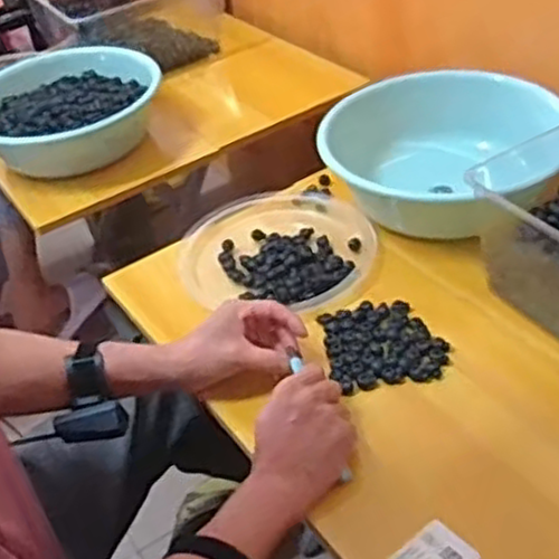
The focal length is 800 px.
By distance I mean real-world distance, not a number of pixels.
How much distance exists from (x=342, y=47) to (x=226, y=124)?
239 millimetres

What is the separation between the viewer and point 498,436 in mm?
746

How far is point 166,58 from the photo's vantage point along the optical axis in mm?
1455

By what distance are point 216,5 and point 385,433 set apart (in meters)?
1.040

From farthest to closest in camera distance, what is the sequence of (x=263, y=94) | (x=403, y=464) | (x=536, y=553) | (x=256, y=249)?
(x=263, y=94) → (x=256, y=249) → (x=403, y=464) → (x=536, y=553)

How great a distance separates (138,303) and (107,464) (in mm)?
192

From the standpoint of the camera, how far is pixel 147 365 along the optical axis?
0.780 meters

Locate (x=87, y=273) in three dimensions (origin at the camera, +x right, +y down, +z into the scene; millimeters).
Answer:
(-411, -13, 1697)

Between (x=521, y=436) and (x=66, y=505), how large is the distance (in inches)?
19.43

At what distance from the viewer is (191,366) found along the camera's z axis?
2.532 feet

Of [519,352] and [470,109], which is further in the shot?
[470,109]

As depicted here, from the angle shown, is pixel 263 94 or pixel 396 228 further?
pixel 263 94

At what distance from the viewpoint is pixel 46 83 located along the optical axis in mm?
1285

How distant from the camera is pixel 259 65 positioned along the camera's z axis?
1452mm

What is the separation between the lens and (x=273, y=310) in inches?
31.42

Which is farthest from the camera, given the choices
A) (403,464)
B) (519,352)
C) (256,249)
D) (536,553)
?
(256,249)

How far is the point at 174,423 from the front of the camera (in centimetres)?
100.6

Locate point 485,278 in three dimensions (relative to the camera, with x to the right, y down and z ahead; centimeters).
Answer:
(22.9, -0.1, 89.7)

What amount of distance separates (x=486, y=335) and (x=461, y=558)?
257 millimetres

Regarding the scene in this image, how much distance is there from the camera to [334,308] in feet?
2.897

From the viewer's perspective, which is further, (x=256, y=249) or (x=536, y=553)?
(x=256, y=249)

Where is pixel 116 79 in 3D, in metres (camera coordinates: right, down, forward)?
(-0.260, -0.319, 1.267)

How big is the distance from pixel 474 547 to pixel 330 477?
129mm
